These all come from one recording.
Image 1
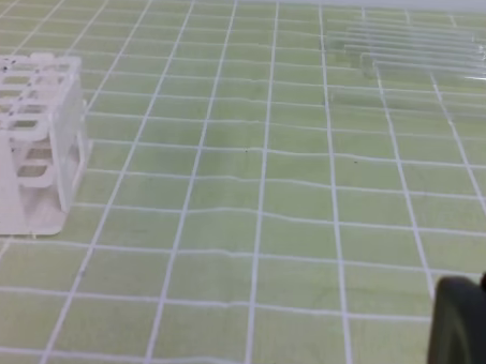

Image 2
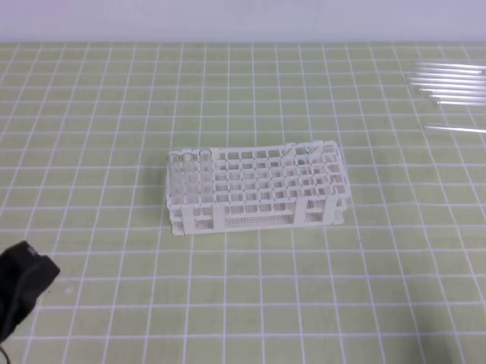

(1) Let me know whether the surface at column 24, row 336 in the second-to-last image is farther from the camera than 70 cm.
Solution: nope
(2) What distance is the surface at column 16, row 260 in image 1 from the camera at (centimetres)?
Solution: 35.5
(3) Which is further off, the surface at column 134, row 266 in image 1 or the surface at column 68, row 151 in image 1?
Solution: surface at column 68, row 151 in image 1
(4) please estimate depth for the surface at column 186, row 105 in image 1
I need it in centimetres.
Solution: 52.6
